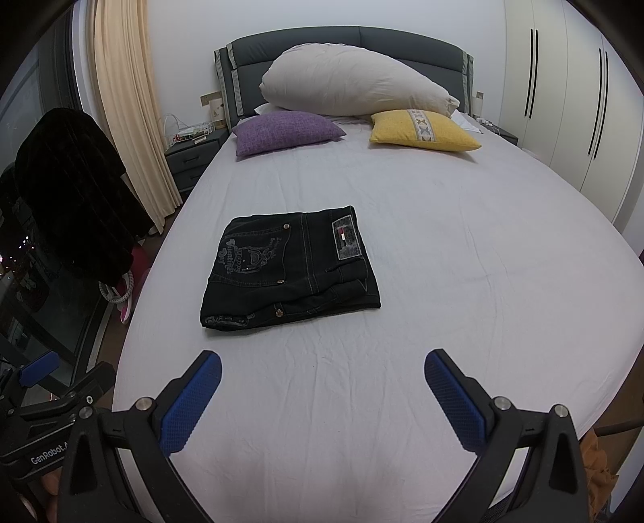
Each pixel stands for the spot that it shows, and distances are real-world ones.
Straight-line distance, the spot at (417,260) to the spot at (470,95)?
Best guess: 2155 mm.
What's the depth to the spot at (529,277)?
Estimated at 350 mm.
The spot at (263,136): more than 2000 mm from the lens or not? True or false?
false
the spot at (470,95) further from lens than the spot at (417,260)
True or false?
true
